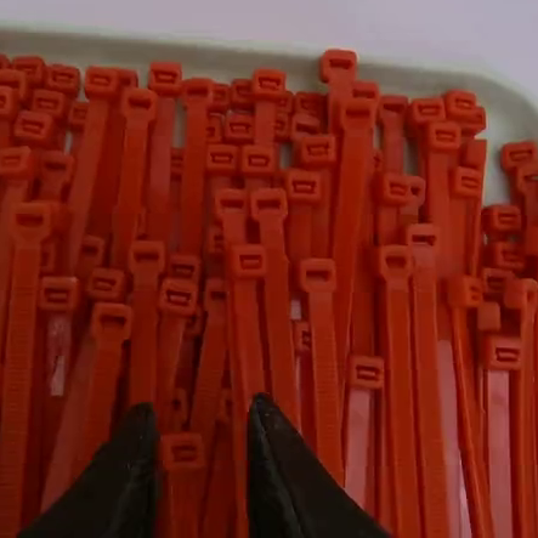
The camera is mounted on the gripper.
[INFO] the tray at (516,119) forward separation from fingertips along the gripper's axis: 77 millimetres
[INFO] the tray at (516,119) offset left or right of the jaws: Right: 96 millimetres
[INFO] Up or down in image to aim the gripper at the tray at (516,119): Up
